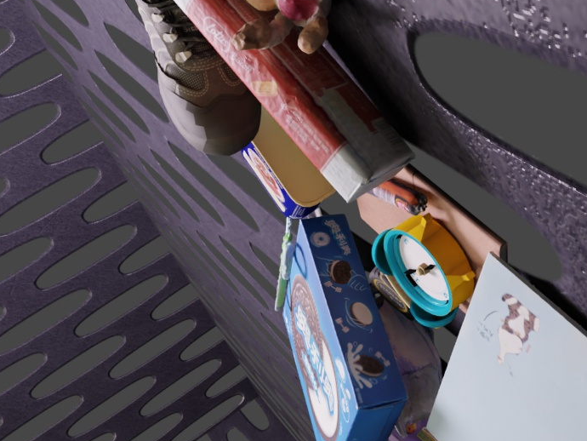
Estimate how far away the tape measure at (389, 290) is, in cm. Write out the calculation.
Opposite edges: (369, 271), (409, 308)
Physical span ≈ 5.5 cm
Span in pixels = √((409 - 369)² + (308 - 271)²) = 54 px
Focal length ≈ 780 px
Distance = focal length · physical span / span in pixels = 780 · 5.5 / 54 = 79.4 cm
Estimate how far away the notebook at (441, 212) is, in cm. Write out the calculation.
Opposite edges: (398, 172), (500, 257)
Physical span ≈ 11.6 cm
Span in pixels = √((500 - 398)² + (257 - 172)²) = 133 px
Distance = focal length · physical span / span in pixels = 780 · 11.6 / 133 = 68.0 cm
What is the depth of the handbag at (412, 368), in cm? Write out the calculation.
Opposite edges: (377, 290), (400, 435)
Physical span ≈ 16.8 cm
Span in pixels = √((400 - 377)² + (435 - 290)²) = 147 px
Distance = focal length · physical span / span in pixels = 780 · 16.8 / 147 = 89.1 cm
